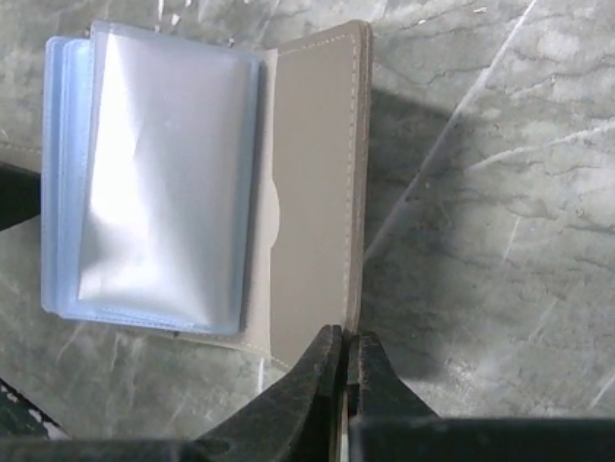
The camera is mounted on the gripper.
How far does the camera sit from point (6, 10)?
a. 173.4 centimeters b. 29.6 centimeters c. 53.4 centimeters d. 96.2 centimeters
b. 29.6 centimeters
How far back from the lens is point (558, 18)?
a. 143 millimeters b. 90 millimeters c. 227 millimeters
a. 143 millimeters
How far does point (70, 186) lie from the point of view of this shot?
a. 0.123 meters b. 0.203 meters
b. 0.203 meters
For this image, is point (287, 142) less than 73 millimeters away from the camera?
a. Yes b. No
b. No
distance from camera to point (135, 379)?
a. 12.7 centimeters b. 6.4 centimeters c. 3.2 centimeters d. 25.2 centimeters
d. 25.2 centimeters
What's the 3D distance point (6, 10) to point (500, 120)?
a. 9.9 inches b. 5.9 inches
a. 9.9 inches
